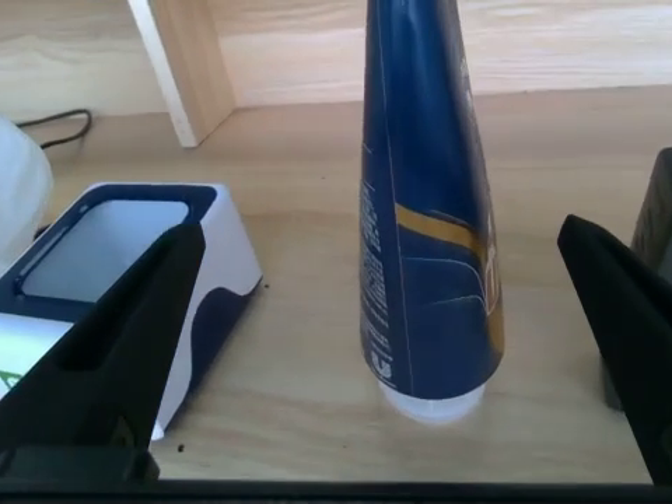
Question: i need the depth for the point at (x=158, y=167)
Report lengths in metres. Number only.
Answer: 0.466

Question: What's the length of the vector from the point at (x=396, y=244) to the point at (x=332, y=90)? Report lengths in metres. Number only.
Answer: 0.441

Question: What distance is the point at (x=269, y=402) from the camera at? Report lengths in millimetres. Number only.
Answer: 218

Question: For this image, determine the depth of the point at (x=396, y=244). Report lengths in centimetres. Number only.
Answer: 13.1

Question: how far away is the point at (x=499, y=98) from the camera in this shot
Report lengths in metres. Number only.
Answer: 0.473

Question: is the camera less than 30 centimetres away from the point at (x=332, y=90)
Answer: no

